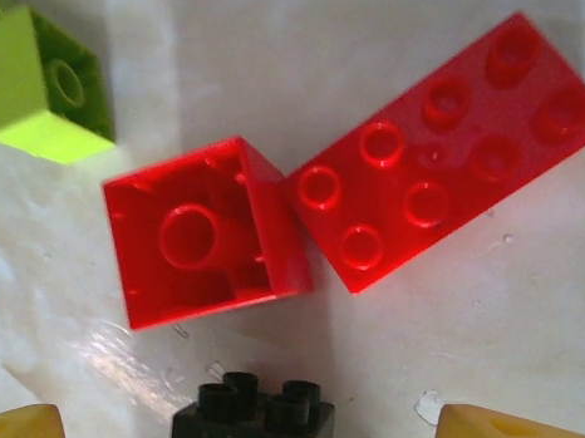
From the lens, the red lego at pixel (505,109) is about 9.9 cm away.
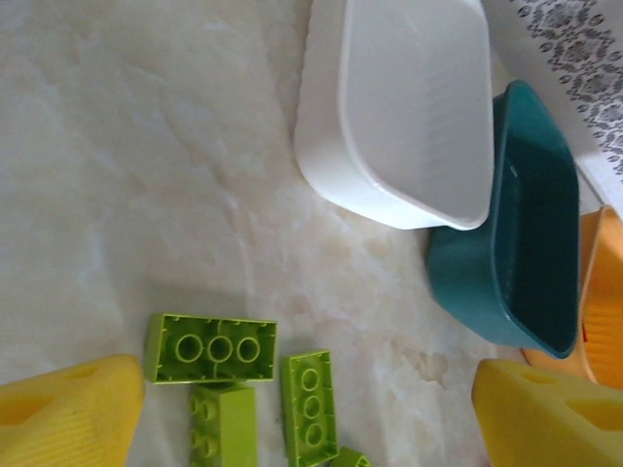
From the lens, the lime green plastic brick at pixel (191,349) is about 18.8 cm away.
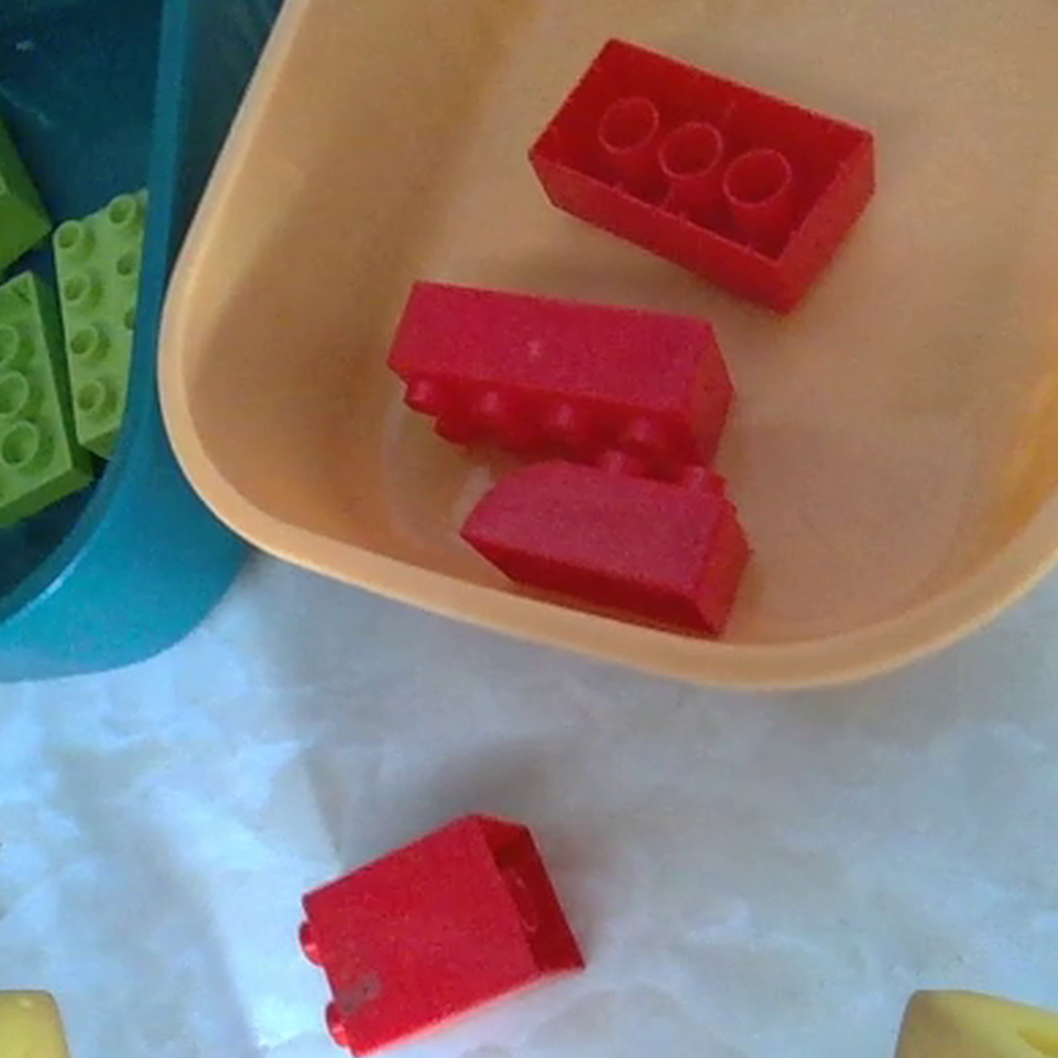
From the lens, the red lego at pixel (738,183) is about 21.3 cm away.
